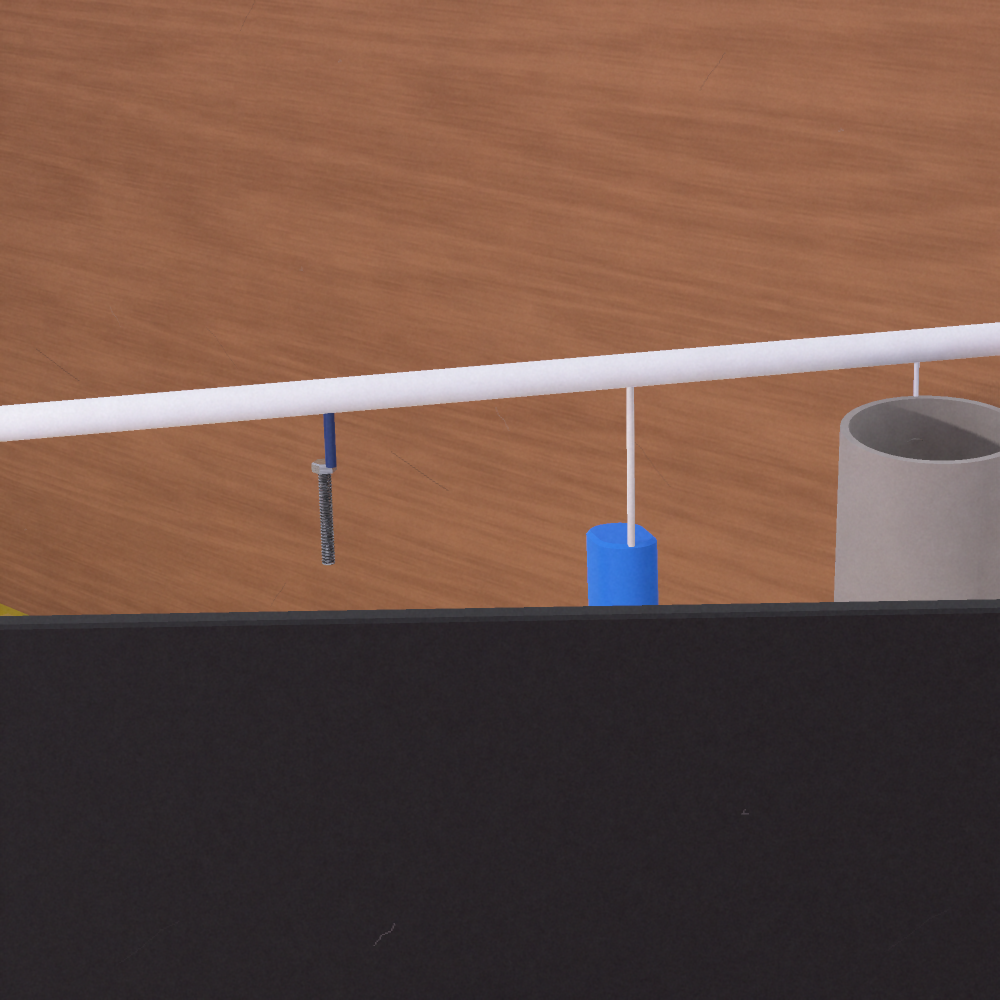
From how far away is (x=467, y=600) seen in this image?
4.969 ft

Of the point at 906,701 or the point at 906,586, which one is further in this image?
the point at 906,586

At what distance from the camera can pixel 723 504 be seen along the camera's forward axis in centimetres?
134.9

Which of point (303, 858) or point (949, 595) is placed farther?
point (949, 595)

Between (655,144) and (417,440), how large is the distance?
0.886 feet

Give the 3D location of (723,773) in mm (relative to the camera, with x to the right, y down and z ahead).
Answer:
(56, 68, 652)

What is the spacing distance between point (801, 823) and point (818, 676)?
0.130 feet

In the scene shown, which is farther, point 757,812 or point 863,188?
point 863,188

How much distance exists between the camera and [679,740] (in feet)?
2.130

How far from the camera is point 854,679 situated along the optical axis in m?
0.644

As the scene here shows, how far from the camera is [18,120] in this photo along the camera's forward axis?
68.29 inches

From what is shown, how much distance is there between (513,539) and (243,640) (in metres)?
0.834

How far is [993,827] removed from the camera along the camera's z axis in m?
0.655

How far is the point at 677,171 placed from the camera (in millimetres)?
1318

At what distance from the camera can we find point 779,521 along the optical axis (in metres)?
1.323

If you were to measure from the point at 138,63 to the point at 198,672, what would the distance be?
1.039 metres

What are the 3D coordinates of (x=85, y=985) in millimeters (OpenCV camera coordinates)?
(-106, 125, 672)

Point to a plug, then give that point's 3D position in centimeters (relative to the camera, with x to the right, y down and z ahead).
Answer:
(621, 566), at (4.5, 2.4, 96.0)
